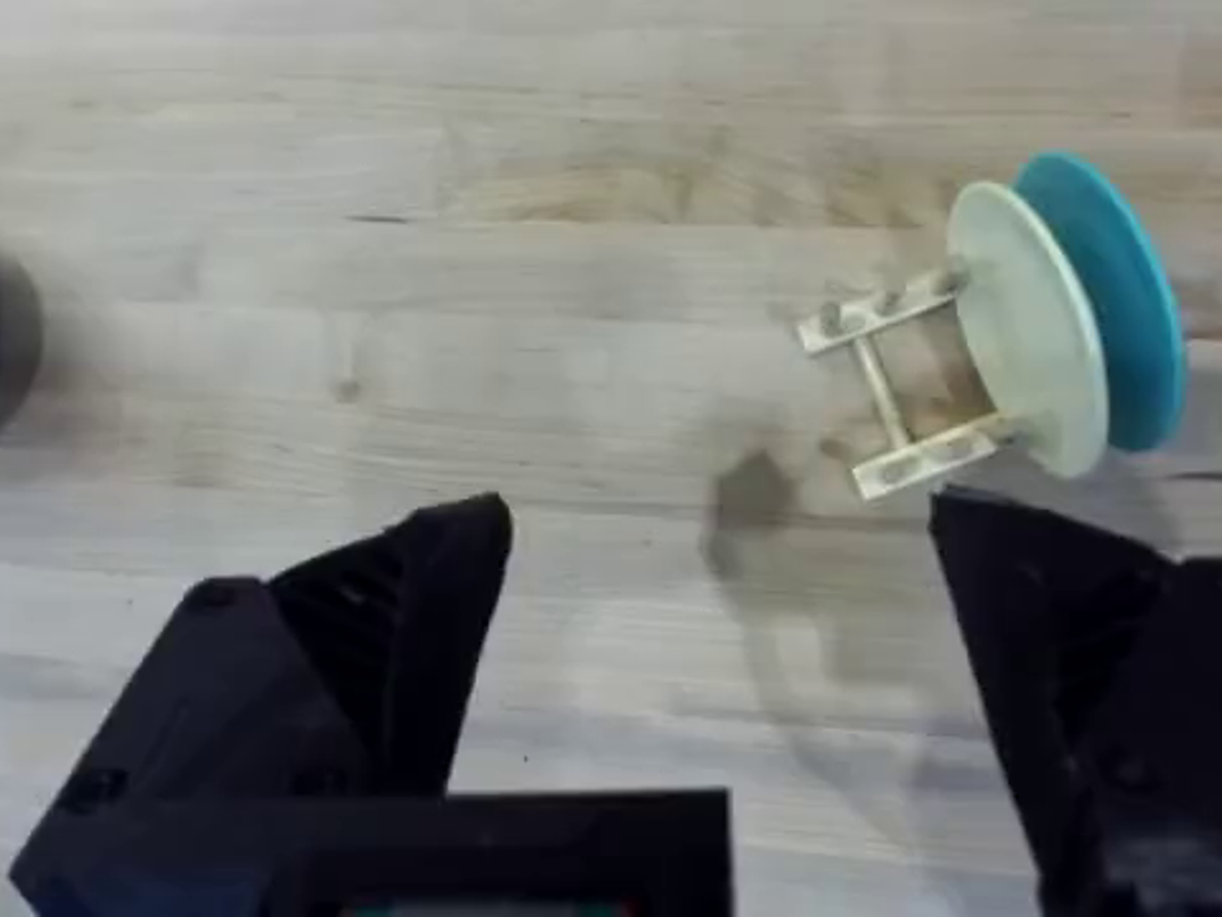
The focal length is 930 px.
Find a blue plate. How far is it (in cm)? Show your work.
Location: (1090, 217)
Edge pixels: (1061, 153), (1168, 437)
Apparent span = √((1168 − 1061)² + (437 − 153)²) = 303 px
True span ≈ 10.2 cm
Depth = focal length × true span ÷ apparent span = 930 × 10.2 ÷ 303 = 31.3 cm
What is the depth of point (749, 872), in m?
0.419
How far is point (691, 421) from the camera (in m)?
0.428
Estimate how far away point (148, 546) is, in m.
0.465
